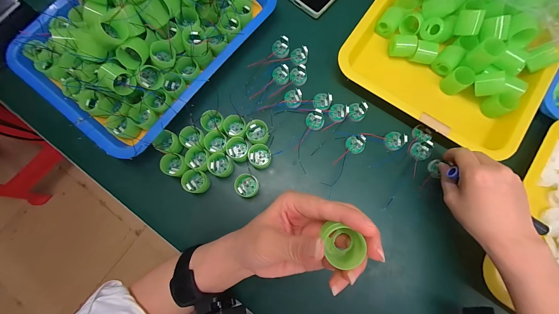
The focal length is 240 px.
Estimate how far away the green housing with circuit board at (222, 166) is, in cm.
32.3
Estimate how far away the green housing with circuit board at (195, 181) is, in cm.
31.8
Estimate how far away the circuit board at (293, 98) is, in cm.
34.2
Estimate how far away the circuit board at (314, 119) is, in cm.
33.5
